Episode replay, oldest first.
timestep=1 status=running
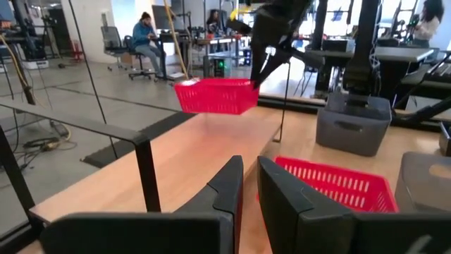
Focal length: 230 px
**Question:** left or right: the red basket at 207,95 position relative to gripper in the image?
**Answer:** left

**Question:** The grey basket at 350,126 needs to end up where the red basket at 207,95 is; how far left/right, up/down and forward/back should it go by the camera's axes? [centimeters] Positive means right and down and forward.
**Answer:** -29.5, -5.8, -2.7

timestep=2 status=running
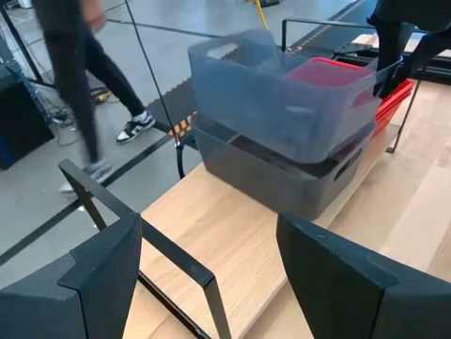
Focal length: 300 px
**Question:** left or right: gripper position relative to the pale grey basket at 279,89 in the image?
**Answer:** left

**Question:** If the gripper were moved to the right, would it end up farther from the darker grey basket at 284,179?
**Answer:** nope

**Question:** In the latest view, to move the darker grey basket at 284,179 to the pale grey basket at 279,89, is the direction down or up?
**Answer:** up

